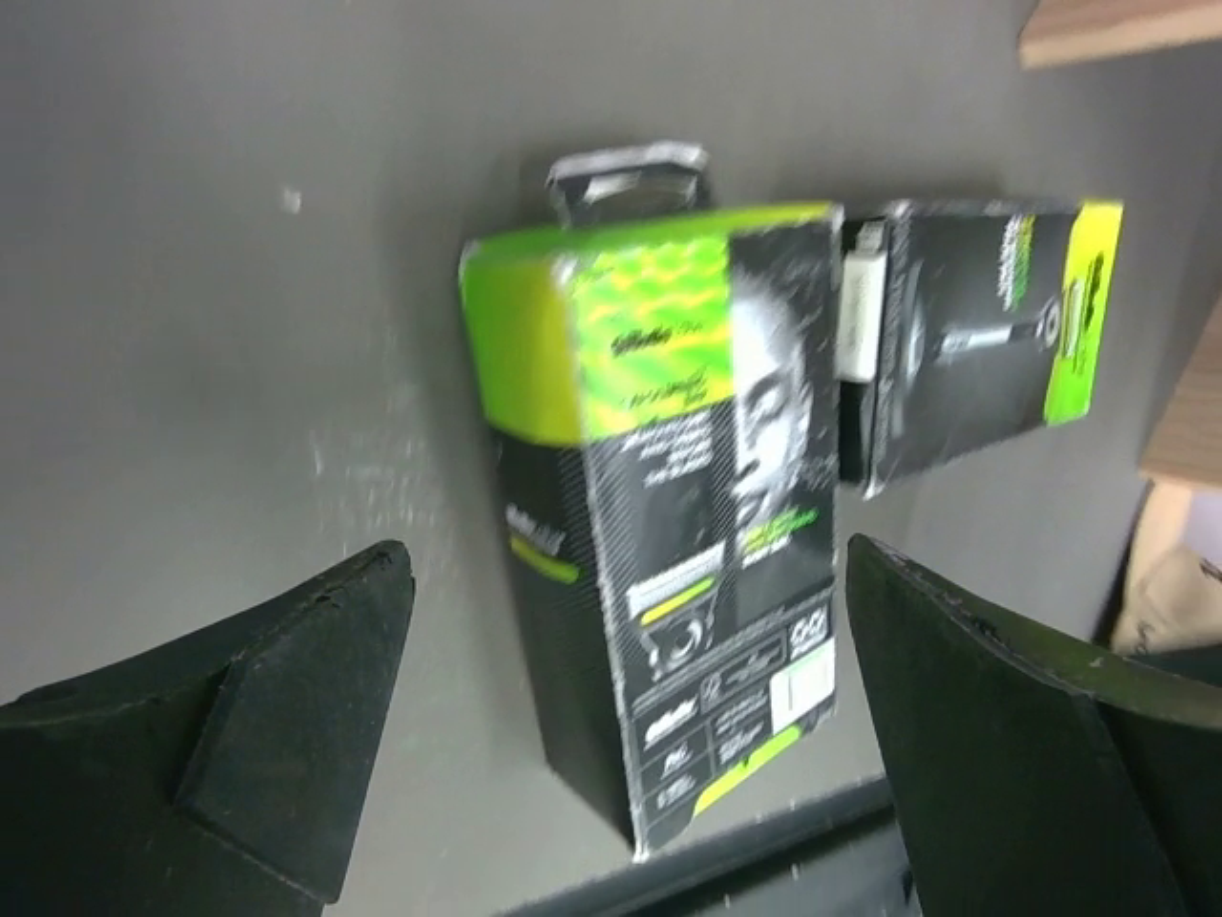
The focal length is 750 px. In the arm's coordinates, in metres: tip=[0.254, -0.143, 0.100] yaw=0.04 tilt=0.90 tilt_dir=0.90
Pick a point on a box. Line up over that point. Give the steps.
Box: at (974, 304)
Spot straight below the gripper: (438, 474)
Offset right in the image ≈ 0.188 m
Offset up in the image ≈ 0.046 m
Image right, in the arm's axes = (cos(yaw), sin(yaw)) = (cos(0.04), sin(0.04)) = (0.999, 0.040)
Image up, in the arm's axes = (-sin(yaw), cos(yaw)) = (-0.040, 0.999)
Move = offset right × image right + offset up × image up = 0.188 × (0.999, 0.040) + 0.046 × (-0.040, 0.999) = (0.186, 0.053) m
Target = tip + move = (0.254, -0.143) + (0.186, 0.053) = (0.440, -0.090) m
Distance to move = √(0.186² + 0.053²) = 0.193 m
Lined up already (within 0.02 m)? 0.193 ≥ 0.02, so no
